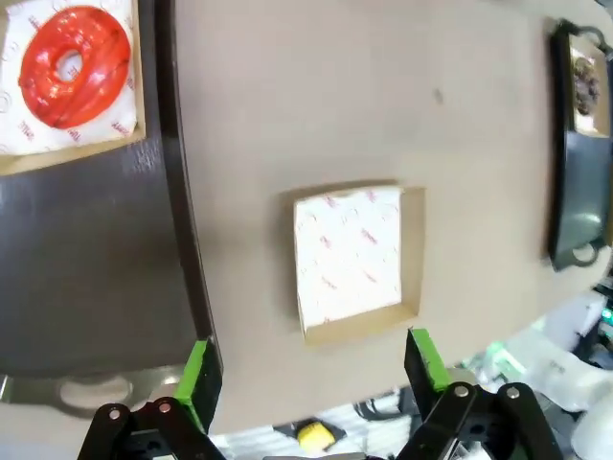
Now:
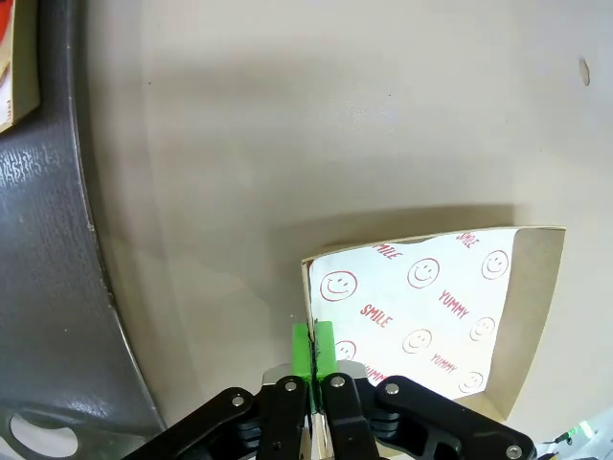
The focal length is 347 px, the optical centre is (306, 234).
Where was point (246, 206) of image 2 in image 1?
[259, 186]
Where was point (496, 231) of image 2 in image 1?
[387, 191]
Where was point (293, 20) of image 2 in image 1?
[278, 90]
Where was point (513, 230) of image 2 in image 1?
[397, 190]
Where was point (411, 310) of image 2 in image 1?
[349, 238]
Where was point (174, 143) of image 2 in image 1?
[221, 155]
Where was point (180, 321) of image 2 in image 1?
[221, 259]
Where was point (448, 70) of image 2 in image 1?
[354, 109]
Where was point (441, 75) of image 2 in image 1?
[350, 112]
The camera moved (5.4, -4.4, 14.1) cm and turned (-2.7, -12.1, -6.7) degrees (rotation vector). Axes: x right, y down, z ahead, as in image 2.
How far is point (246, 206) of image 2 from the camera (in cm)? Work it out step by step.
Match in image 1: (259, 186)
Lens distortion: small
Corrected for the turn = (259, 186) rotated by (2.7, 12.1, 6.7) degrees = (339, 169)
Parallax in x = 339 - 246 = 93 px
Pixels from centre = 339 - 306 = 33 px
Depth = (focal length * move right - pixels from centre * move ahead) / parallax = (347 * 5.4 - 33 * 14.1) / 93 = (1873.8 - 465.3) / 93 = 1408.5 / 93 = 15.1 cm
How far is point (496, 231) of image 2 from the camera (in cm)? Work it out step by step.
Match in image 1: (387, 191)
Lens distortion: too large to triangulate
Estimated depth: about 16.7 cm
